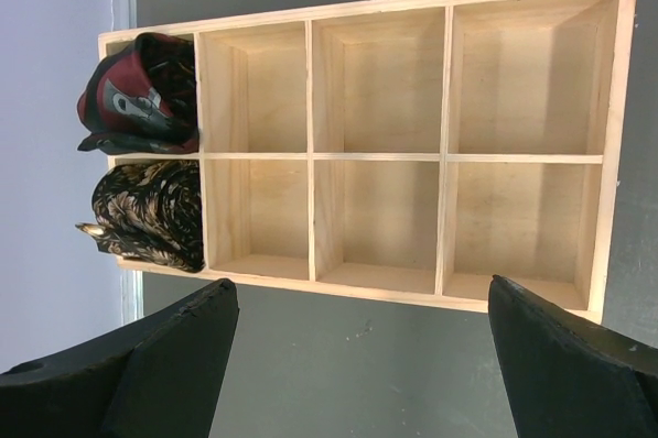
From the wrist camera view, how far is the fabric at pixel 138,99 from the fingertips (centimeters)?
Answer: 18.9 cm
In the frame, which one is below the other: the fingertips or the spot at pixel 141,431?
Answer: the spot at pixel 141,431
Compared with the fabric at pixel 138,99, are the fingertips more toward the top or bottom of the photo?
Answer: bottom
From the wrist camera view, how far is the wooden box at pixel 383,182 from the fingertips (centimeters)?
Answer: 14.6 cm
